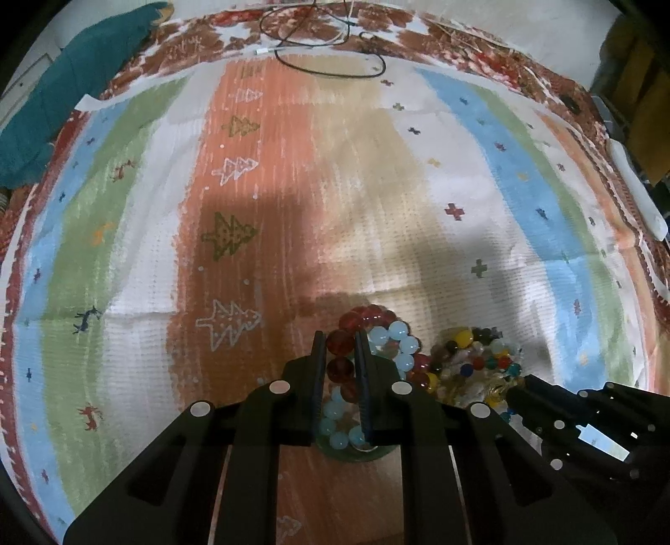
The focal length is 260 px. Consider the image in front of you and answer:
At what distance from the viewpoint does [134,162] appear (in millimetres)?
192

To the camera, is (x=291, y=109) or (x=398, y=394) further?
(x=291, y=109)

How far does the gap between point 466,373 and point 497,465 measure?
0.13 metres

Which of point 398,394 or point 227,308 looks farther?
point 227,308

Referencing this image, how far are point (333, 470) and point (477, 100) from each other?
53.7 cm

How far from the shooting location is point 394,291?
0.577 feet

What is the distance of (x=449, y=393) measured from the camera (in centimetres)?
15.1

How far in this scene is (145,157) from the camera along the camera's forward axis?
0.20 meters

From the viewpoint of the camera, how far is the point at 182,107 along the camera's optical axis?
228 millimetres

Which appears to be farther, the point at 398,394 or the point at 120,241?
the point at 120,241

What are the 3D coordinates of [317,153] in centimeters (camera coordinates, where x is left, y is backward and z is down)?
(2.0, -21.6, -11.3)

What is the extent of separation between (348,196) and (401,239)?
55 millimetres

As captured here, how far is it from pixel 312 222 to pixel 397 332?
0.10 m

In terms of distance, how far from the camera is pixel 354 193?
203mm

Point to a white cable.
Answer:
[335,40]

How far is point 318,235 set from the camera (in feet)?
0.61

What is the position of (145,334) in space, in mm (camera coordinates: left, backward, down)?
(131, -135, 39)

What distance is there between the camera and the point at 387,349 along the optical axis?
147 mm
